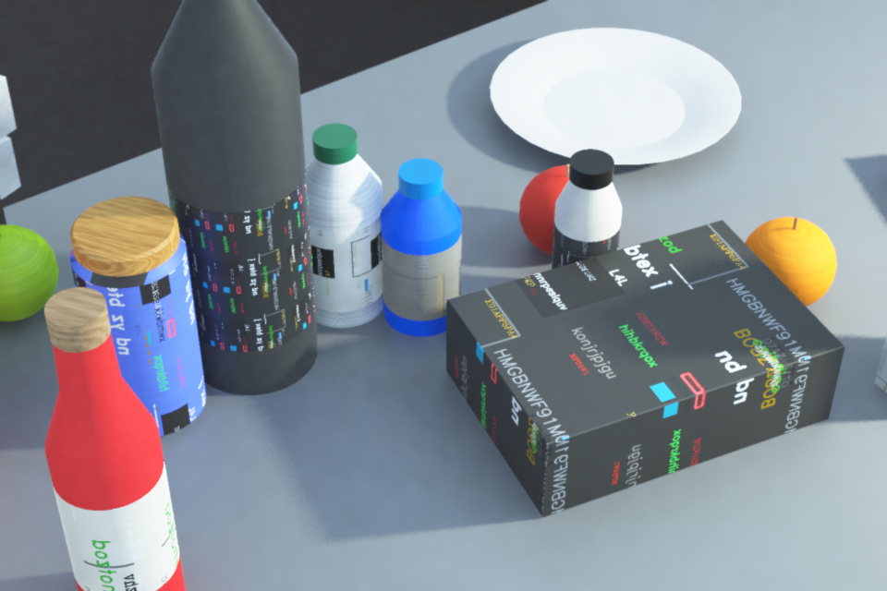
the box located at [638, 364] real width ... 6.3 inches
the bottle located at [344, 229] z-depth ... 40.9 inches
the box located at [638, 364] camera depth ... 38.2 inches
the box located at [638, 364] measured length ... 8.9 inches
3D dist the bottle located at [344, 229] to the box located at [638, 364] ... 8.7 inches
